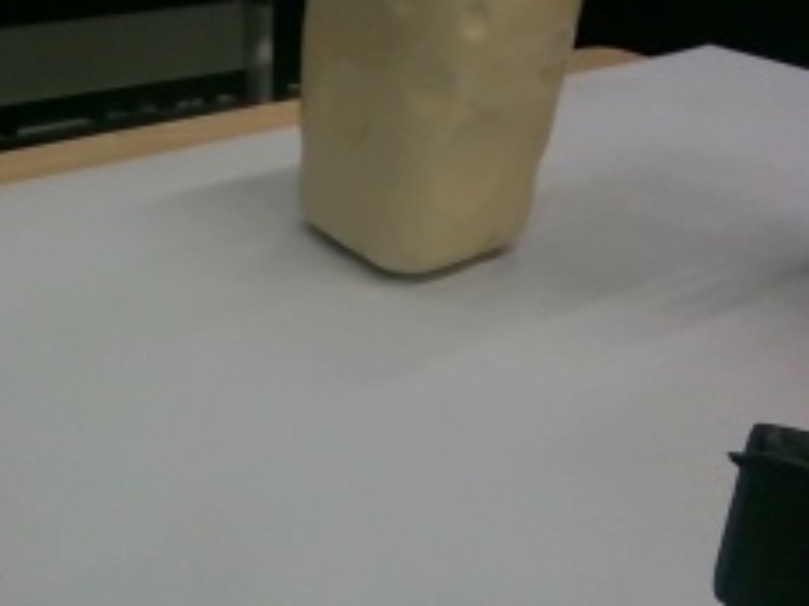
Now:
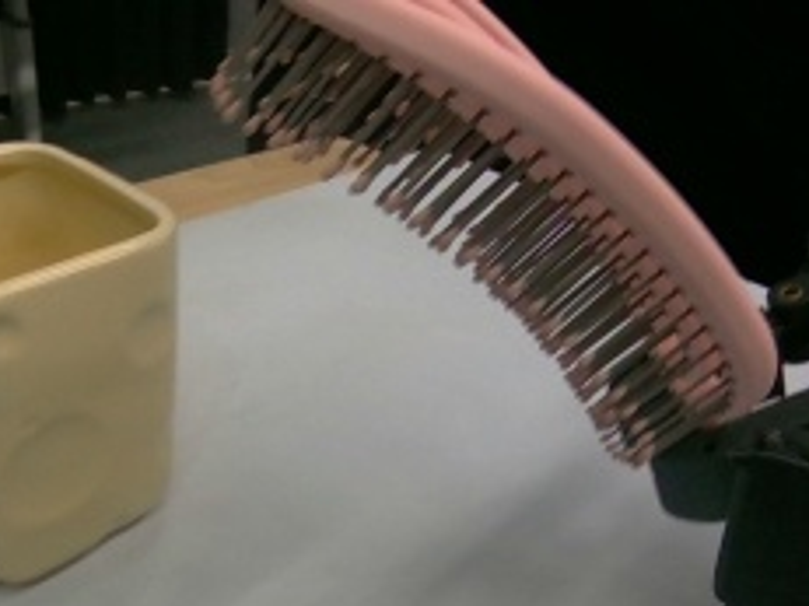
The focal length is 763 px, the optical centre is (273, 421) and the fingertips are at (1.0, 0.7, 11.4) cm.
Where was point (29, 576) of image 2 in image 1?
[426, 268]
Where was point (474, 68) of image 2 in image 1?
out of view
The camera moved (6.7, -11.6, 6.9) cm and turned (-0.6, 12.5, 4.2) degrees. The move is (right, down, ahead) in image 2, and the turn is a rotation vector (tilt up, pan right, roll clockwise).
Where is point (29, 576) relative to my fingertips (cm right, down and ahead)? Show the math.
Match in image 1: (426, 268)
Lens distortion: small
With the camera's turn undone = (426, 268) rotated by (0.6, -12.5, -4.2) degrees = (246, 258)
Parallax in y = 258 - 576 = -318 px
Pixels from centre = 258 - 421 = -163 px
Depth = (focal length * move down - pixels from centre * move ahead) / parallax = (763 * (-11.6) - (-163) * 6.9) / (-318) = (-8850.8 - (-1124.7)) / (-318) = -7726.1 / (-318) = 24.3 cm
Right of the camera = (x - centre x) * depth / focal length = (29 - 273) * 24.3 / 763 = -7.8 cm
Down from the camera = (y - centre y) * depth / focal length = (576 - 421) * 24.3 / 763 = 4.9 cm
Offset = (right, down, depth) - fingertips = (-7.8, 4.9, 24.3) - (1.0, 0.7, 11.4) = (-8.8, 4.2, 12.9) cm
Between the fingers? no
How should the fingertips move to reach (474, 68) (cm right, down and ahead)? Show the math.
Match in image 1: out of view, so can't triangulate
Depth by eye ~ 10.5 cm
Right of the camera = (x - centre x) * depth / focal length = (474 - 273) * 10.5 / 763 = 2.8 cm
Down from the camera = (y - centre y) * depth / focal length = (68 - 421) * 10.5 / 763 = -4.9 cm
Offset = (right, down, depth) - fingertips = (2.8, -4.9, 10.5) - (1.0, 0.7, 11.4) = (1.8, -5.6, -0.9) cm
Between the fingers? no
